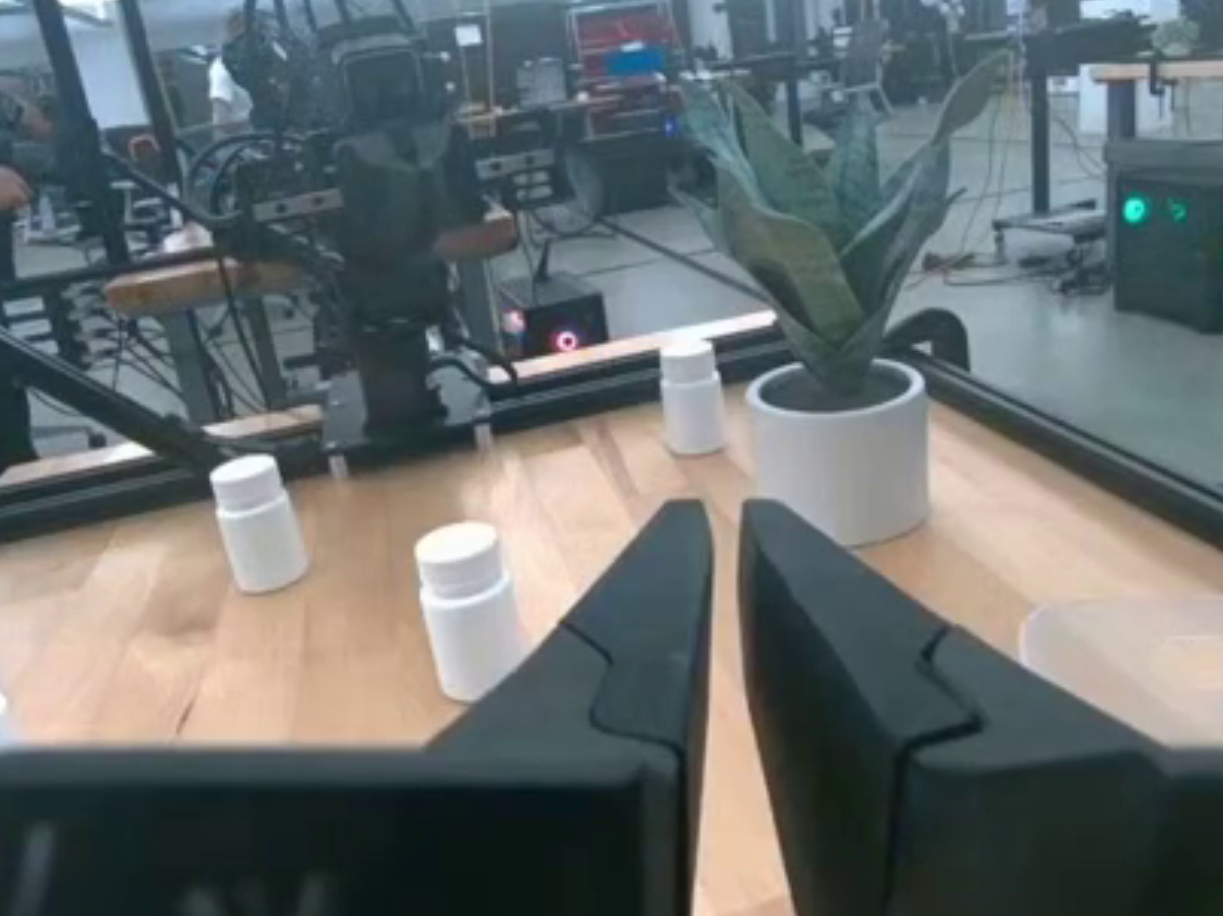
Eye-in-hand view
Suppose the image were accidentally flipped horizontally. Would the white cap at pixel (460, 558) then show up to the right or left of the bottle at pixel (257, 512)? Left
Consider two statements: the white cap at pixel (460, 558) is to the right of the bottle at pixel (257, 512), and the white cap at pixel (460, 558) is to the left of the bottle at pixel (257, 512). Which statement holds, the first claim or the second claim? The first claim
